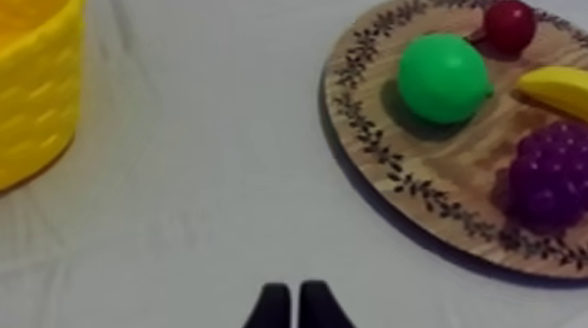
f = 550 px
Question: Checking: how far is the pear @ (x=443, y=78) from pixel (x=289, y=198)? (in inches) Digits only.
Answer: 5.4

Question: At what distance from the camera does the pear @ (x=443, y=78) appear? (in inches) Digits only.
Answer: 14.7

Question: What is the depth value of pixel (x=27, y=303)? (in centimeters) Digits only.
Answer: 30.7

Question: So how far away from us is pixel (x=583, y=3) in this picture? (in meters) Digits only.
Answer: 0.566

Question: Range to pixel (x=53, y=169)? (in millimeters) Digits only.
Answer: 381

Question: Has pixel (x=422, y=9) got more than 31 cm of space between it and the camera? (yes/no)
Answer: Yes.

